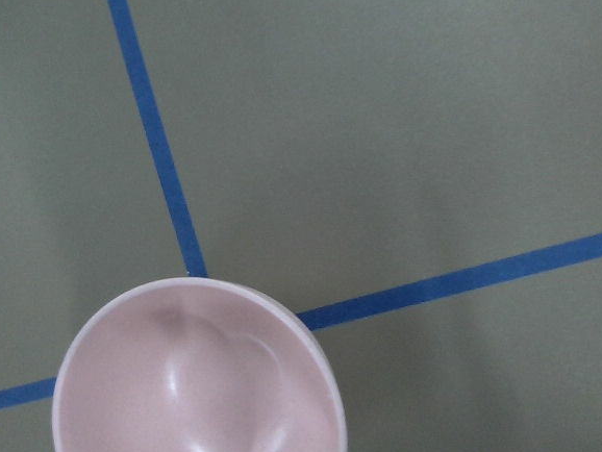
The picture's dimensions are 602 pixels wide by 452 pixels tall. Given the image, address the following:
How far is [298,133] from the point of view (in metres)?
0.233

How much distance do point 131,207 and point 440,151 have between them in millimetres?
155

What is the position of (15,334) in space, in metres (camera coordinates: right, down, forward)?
(-0.158, 0.060, 0.262)

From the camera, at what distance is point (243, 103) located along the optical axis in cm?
23.7

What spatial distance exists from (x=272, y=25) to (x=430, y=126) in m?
0.092

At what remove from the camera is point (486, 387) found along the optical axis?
0.219 m

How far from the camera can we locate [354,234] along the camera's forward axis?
0.753 ft

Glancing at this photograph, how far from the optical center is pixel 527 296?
0.216m

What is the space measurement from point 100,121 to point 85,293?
92 mm

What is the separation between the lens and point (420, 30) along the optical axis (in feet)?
0.738

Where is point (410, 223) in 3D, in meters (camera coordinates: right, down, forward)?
(0.051, -0.001, 0.225)

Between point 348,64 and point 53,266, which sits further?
point 53,266

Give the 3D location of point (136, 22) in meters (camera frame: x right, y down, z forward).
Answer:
(-0.085, -0.106, 0.247)

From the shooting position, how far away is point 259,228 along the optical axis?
0.237m

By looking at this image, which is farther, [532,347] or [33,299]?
[33,299]

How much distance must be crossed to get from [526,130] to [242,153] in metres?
0.131

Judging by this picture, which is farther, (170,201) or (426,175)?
(170,201)

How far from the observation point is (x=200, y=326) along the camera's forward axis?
238 millimetres

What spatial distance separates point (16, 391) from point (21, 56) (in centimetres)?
18.3

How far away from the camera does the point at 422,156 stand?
22.3cm

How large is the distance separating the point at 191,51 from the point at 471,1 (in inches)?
5.38
